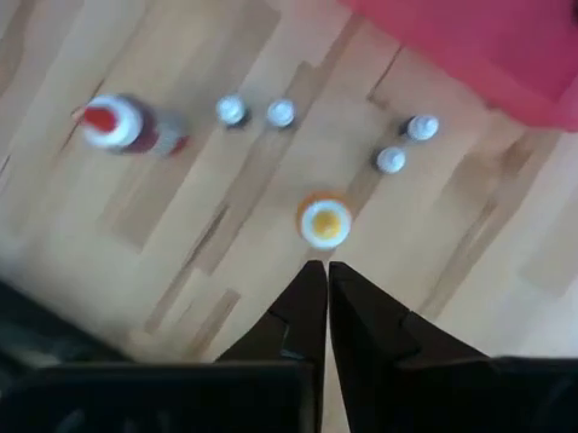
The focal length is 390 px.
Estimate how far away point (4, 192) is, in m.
0.315
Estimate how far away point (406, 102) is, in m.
0.301
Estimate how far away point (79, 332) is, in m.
0.320
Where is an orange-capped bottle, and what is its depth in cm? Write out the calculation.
Location: (323, 223)
Endpoints: (305, 238), (343, 200)
Apparent size = √((343 − 305)² + (238 − 200)²) = 54 px
Actual size ≈ 3.0 cm
Distance = focal length × actual size ÷ apparent size = 390 × 3.0 ÷ 54 = 21.7 cm
